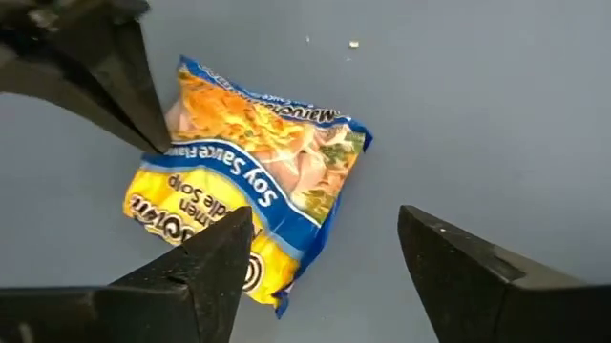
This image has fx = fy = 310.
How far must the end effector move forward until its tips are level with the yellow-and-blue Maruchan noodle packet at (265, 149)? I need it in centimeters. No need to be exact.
About 6 cm
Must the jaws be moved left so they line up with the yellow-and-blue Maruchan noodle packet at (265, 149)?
Yes
